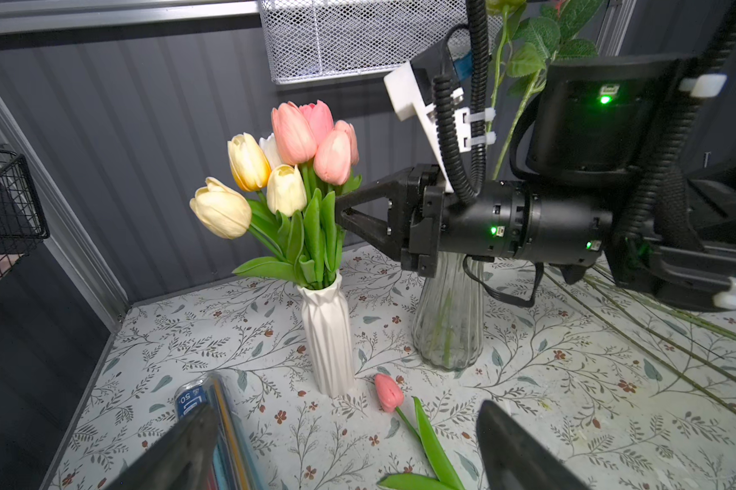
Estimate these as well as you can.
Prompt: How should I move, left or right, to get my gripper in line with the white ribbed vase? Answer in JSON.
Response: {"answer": "left"}

